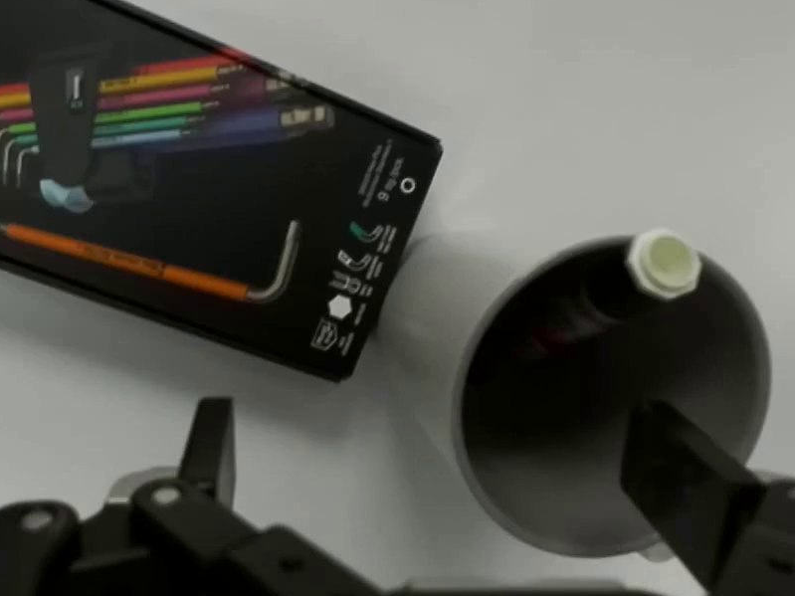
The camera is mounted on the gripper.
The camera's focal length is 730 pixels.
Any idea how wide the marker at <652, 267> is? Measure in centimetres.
1.5 centimetres
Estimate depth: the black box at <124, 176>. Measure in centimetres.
24.4 centimetres
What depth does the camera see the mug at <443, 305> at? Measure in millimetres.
205 millimetres
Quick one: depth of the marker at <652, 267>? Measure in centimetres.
16.0 centimetres
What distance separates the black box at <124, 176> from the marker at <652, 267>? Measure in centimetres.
16.4 centimetres
